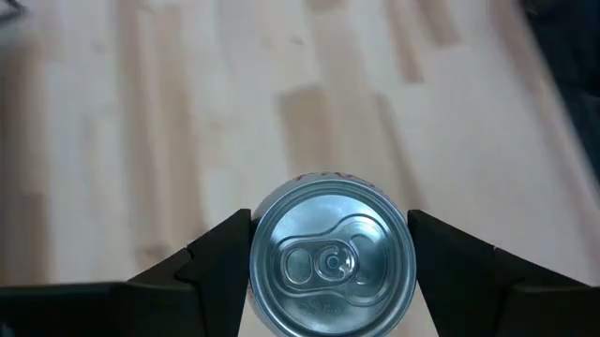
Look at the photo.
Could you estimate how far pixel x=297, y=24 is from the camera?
11.8 inches
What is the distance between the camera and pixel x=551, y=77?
10.1 inches
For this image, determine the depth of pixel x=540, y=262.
9.3 inches
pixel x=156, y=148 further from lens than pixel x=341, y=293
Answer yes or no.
yes
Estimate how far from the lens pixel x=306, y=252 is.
3.9 inches
